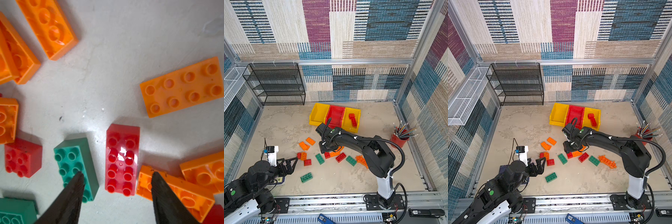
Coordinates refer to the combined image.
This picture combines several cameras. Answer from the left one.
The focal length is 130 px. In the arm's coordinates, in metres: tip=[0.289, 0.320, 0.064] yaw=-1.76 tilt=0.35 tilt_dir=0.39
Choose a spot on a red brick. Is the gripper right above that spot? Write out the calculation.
Red brick: pixel (121, 159)
Where the gripper would land: (122, 159)
Offset right in the picture: about -0.001 m
Offset up in the picture: about 0.001 m
Picture right, in the arm's axes = (cos(yaw), sin(yaw)) = (cos(-1.76), sin(-1.76)) = (-0.188, -0.982)
Picture up, in the arm's axes = (-sin(yaw), cos(yaw)) = (0.982, -0.188)
Move = offset right * picture right + offset up * picture up = -0.001 * (-0.188, -0.982) + 0.001 * (0.982, -0.188) = (0.001, 0.001) m
Target = tip + move = (0.289, 0.320) + (0.001, 0.001) = (0.290, 0.321) m
Distance to move = sqrt(0.001^2 + 0.001^2) = 0.001 m
Lined up (within 0.02 m)? 0.001 < 0.02, so yes
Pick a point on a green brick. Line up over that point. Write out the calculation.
Green brick: pixel (74, 161)
Where the gripper would land: (122, 159)
Offset right in the picture: about -0.053 m
Offset up in the picture: about -0.007 m
Picture right, in the arm's axes = (cos(yaw), sin(yaw)) = (cos(-1.76), sin(-1.76)) = (-0.188, -0.982)
Picture up, in the arm's axes = (-sin(yaw), cos(yaw)) = (0.982, -0.188)
Move = offset right * picture right + offset up * picture up = -0.053 * (-0.188, -0.982) + (-0.007) * (0.982, -0.188) = (0.003, 0.053) m
Target = tip + move = (0.289, 0.320) + (0.003, 0.053) = (0.292, 0.373) m
Distance to move = sqrt(0.003^2 + 0.053^2) = 0.053 m
Lined up before moving (within 0.02 m)? 0.053 >= 0.02, so no
